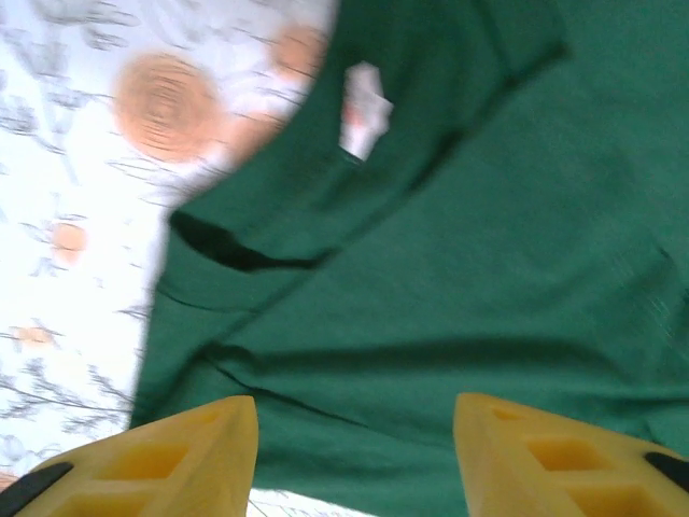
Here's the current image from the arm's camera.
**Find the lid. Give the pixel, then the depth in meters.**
This photo doesn't show any lid.

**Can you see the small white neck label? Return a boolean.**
True

